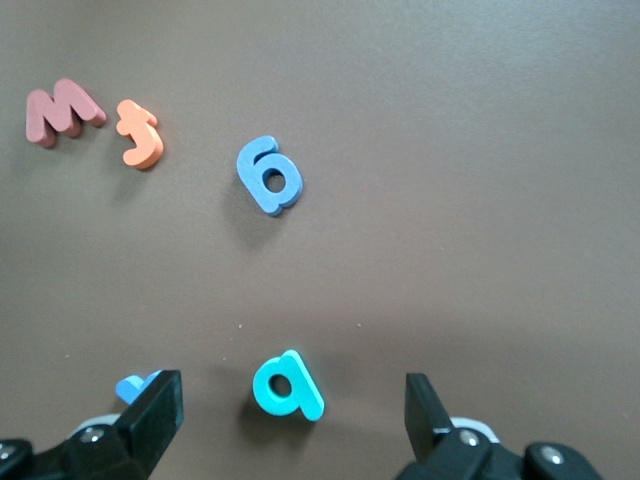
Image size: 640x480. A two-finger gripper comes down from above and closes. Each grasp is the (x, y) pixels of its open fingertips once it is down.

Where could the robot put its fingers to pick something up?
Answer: [[232, 207], [308, 146]]

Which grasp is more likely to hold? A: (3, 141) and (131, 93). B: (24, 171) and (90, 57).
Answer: B

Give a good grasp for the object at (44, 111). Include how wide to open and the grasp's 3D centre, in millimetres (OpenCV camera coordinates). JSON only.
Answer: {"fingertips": [[49, 67], [79, 155]], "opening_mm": 49, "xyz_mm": [-130, -66, 192]}

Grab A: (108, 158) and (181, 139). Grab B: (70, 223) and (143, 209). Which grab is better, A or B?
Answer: A

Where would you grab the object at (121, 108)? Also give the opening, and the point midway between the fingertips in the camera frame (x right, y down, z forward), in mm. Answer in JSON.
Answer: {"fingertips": [[89, 153], [196, 117]], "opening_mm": 57, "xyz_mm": [-89, -52, 189]}

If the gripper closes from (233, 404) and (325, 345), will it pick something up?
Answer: Yes

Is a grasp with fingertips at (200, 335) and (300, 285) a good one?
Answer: No

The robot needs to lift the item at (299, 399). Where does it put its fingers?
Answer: [[242, 415], [332, 364]]

